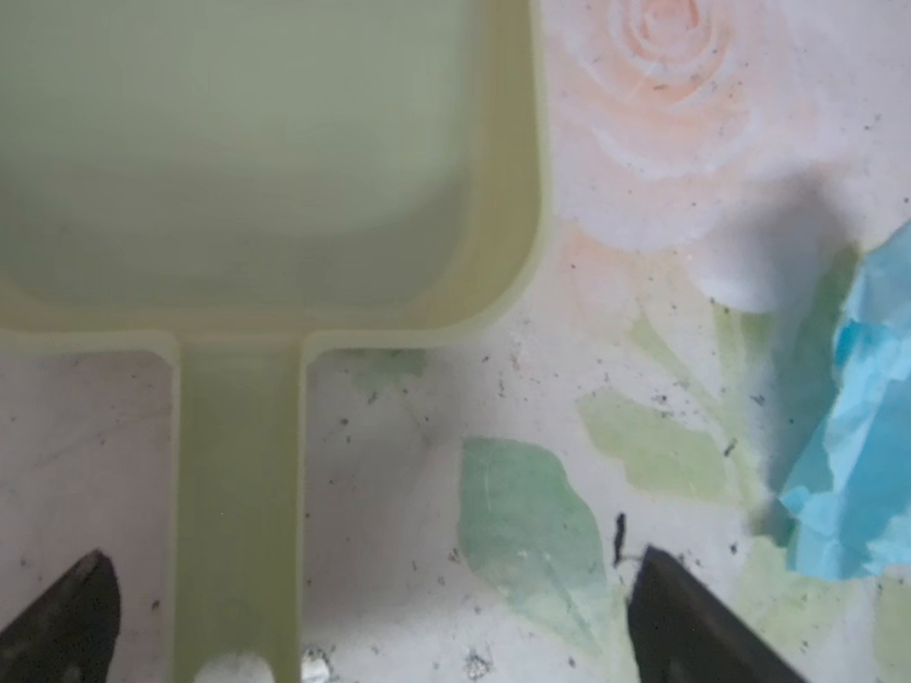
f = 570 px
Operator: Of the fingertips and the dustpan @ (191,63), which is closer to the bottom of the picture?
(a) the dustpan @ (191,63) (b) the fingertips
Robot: (b)
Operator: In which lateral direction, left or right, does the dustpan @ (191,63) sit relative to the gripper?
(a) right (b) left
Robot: (b)
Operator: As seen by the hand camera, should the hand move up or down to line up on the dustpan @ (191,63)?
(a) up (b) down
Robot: (a)
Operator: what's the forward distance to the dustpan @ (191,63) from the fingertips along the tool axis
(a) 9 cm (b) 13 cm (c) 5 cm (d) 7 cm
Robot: (d)
